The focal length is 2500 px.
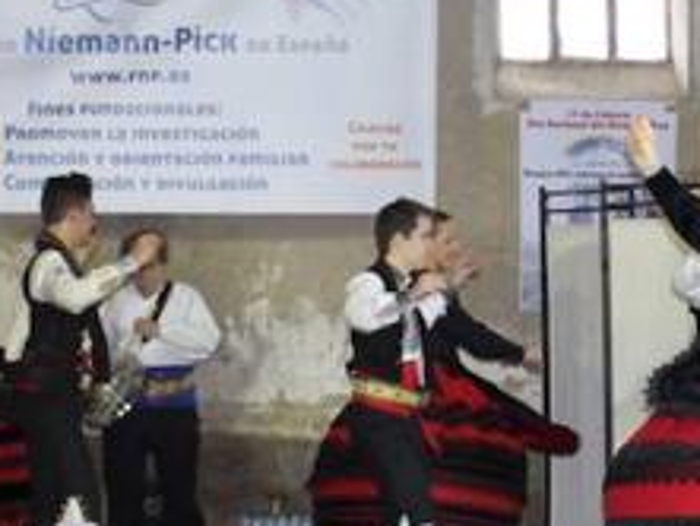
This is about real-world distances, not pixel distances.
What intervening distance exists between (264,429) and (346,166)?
4.33 feet

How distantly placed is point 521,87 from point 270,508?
2.30 m

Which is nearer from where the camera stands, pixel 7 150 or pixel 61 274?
pixel 61 274

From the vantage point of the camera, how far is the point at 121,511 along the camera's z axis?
10.9 metres

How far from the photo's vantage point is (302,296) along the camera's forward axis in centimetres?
1174

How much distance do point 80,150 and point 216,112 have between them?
2.09 ft

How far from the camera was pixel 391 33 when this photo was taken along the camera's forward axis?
37.6 feet

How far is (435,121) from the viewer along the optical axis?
11.6m

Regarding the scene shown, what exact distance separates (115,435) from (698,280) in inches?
158

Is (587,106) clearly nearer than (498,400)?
No

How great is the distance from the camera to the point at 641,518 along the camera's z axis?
519 cm

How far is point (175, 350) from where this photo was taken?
10948 millimetres

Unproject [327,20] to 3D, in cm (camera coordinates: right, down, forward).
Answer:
(-10, -110, 1144)

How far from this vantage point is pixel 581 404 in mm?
10531

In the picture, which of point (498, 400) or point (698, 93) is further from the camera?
point (698, 93)

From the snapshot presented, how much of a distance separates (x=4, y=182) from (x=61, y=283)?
11.5ft

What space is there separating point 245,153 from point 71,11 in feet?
3.33

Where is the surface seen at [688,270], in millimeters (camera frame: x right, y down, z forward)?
(1033, 23, 7572)

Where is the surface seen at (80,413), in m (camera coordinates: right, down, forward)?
(-0.88, 0.49, 8.23)

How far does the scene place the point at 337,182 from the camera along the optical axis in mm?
11466

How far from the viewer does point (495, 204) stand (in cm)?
1171
